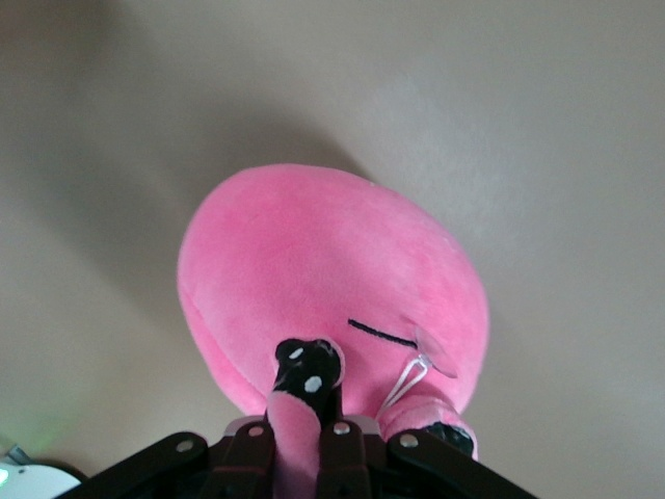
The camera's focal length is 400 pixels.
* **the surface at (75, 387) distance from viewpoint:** 0.492 metres.
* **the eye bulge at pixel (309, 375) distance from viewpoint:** 0.137 metres.
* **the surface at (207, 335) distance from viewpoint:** 0.221 metres.
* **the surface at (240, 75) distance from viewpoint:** 0.372 metres.
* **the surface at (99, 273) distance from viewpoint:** 0.443 metres.
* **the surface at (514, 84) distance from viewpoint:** 0.357 metres.
